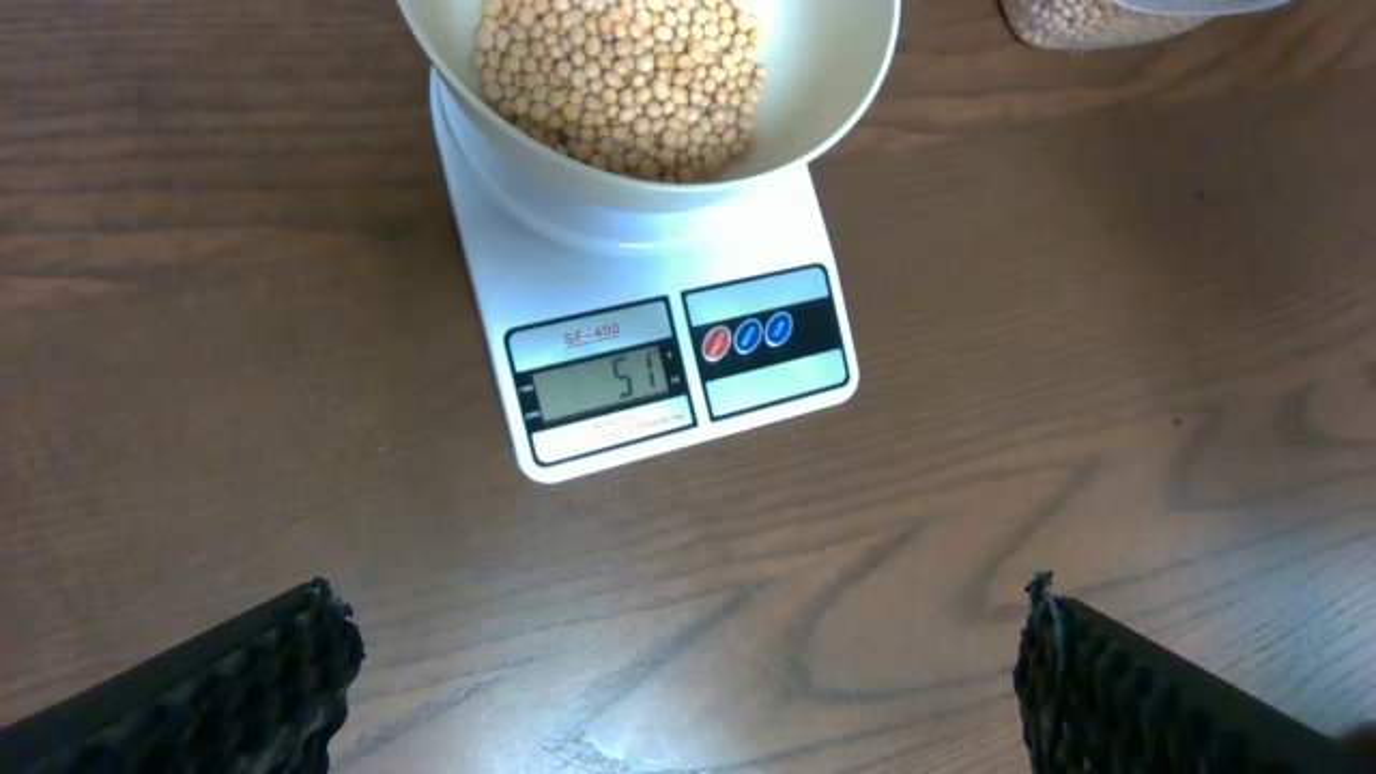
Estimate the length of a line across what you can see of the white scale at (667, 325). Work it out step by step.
Real span ≈ 14.9 cm
Edges: (474, 283), (816, 197)
Span in the image = sqrt((816 - 474)^2 + (283 - 197)^2) = 353 px
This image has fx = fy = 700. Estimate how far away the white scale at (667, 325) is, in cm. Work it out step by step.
Distance from the camera = focal length * real span / span in the image = 700 * 14.9 / 353 = 29.5 cm
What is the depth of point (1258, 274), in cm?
40.3
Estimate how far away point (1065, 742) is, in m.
0.087
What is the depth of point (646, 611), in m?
0.288
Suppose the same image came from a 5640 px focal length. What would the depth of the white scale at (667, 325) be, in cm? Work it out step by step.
Distance from the camera = focal length * real span / span in the image = 5640 * 14.9 / 353 = 238.1 cm
